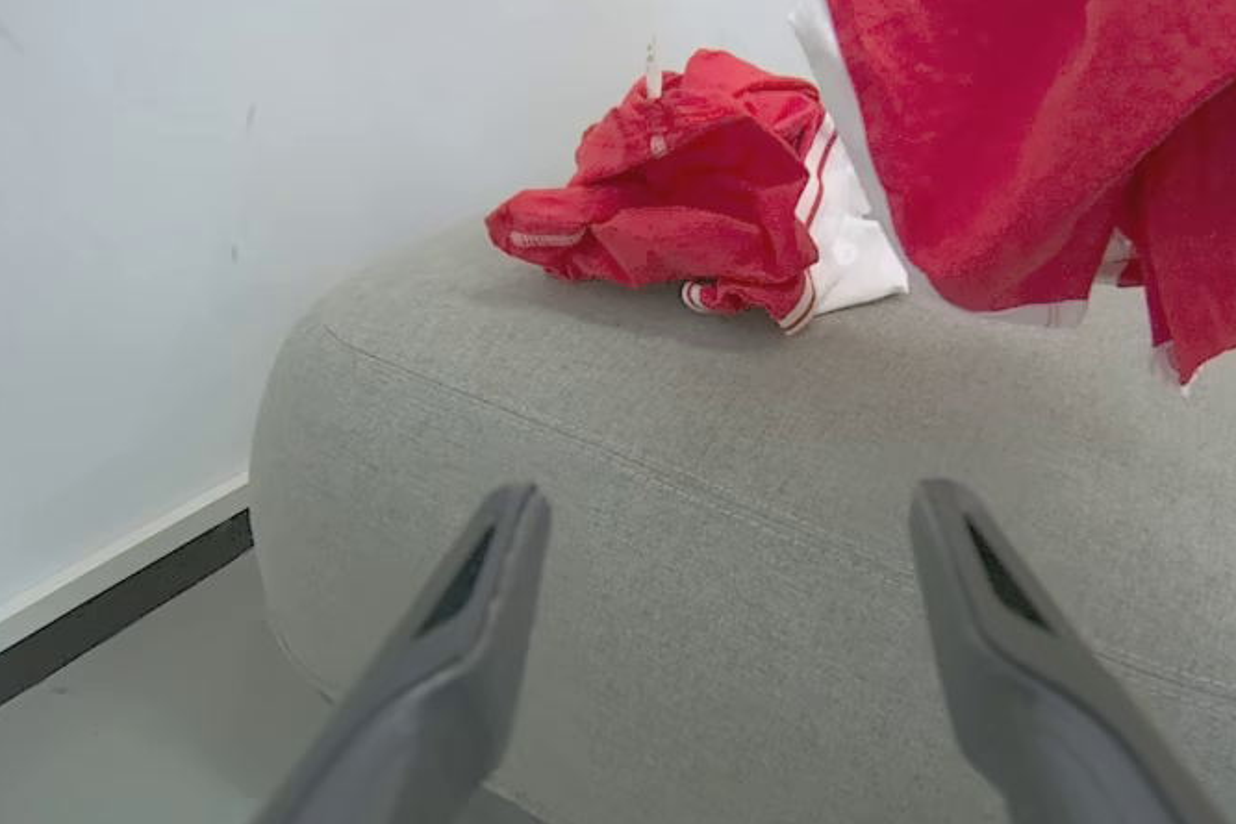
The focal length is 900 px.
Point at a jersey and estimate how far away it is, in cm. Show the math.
Pixel: (688, 197)
Edge pixels: (684, 303), (744, 60)
Apparent size = sqrt((744 - 684)**2 + (303 - 60)**2) = 250 px
True size ~ 12.5 cm
Depth = focal length * true size / apparent size = 900 * 12.5 / 250 = 45.0 cm
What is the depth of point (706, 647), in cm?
36.8
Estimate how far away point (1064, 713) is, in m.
0.073
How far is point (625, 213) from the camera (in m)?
0.411
